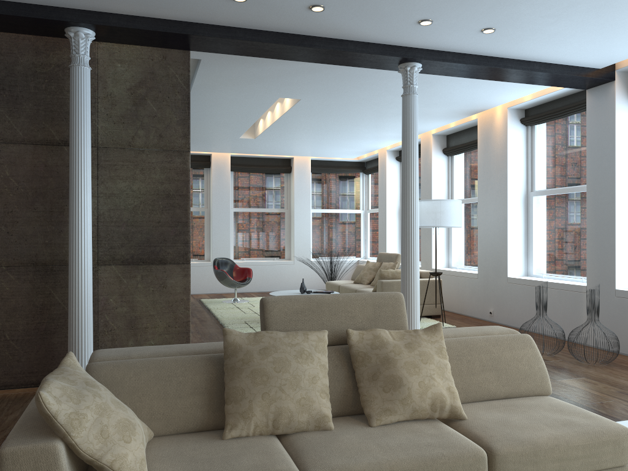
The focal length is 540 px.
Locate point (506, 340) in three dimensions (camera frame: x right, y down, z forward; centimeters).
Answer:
(107, 58, 302)

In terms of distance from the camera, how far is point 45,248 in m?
4.51

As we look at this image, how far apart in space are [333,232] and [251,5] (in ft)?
29.2

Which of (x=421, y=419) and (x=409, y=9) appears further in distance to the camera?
(x=409, y=9)

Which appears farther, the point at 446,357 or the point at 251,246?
the point at 251,246

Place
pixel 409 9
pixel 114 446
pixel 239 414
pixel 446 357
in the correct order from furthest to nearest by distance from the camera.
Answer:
1. pixel 409 9
2. pixel 446 357
3. pixel 239 414
4. pixel 114 446

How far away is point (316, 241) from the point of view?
12.7 m

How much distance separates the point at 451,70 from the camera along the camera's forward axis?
17.7ft

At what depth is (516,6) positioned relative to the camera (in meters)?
4.15

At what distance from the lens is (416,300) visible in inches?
205

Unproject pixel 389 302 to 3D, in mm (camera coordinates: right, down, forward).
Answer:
(399, 357, 2892)

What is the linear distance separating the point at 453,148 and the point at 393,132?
1.04 m

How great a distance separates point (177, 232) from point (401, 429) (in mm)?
3034

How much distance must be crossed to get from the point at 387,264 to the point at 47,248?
5688 mm

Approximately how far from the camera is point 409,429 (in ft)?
7.90

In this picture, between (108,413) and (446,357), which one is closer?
(108,413)

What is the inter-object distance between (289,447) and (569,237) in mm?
5722

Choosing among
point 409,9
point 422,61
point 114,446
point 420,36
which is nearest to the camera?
point 114,446

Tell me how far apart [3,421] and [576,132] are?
22.0 ft

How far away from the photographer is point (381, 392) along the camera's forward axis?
8.25ft

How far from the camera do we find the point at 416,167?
5215 millimetres

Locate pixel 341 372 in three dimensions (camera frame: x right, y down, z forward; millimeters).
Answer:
(133, 669, 2654)

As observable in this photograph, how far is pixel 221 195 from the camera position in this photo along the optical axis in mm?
11698
